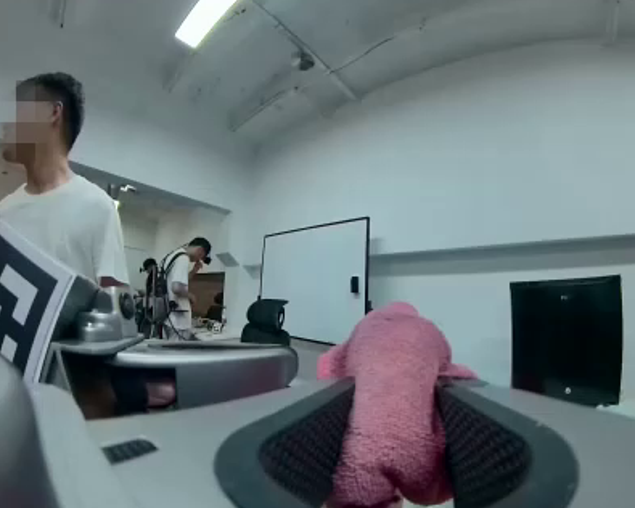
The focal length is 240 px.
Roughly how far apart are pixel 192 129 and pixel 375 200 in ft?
7.76

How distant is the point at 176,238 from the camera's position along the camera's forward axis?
3.95 meters

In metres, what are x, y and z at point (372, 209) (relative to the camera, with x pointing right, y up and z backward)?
(0.396, 0.333, -1.763)

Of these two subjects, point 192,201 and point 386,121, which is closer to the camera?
point 386,121

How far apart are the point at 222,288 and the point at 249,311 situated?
85.90 inches

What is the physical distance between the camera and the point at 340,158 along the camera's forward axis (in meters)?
2.09

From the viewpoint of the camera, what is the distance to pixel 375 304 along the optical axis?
70.29 inches

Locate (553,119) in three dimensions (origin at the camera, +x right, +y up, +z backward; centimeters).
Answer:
(136.2, 86.6, -89.8)

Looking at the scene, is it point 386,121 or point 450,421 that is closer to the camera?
point 450,421

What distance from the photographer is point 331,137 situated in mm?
2225

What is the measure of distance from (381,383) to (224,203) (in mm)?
3193

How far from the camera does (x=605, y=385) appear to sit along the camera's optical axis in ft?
1.19

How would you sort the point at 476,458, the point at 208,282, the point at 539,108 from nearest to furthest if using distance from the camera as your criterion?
1. the point at 476,458
2. the point at 539,108
3. the point at 208,282

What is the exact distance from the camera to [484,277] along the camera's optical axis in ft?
4.07

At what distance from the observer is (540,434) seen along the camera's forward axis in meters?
0.04

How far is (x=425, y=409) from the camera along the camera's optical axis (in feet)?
0.27

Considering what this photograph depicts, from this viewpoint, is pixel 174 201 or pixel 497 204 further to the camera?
pixel 174 201

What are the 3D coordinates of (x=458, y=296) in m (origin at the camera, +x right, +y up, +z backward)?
(0.883, -0.279, -1.344)

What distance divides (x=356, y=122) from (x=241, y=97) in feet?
4.84

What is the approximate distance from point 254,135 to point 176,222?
1.94 m

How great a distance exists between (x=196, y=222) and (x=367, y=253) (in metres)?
3.14

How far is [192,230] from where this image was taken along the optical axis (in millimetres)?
3849

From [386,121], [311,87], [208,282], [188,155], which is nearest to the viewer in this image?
[386,121]
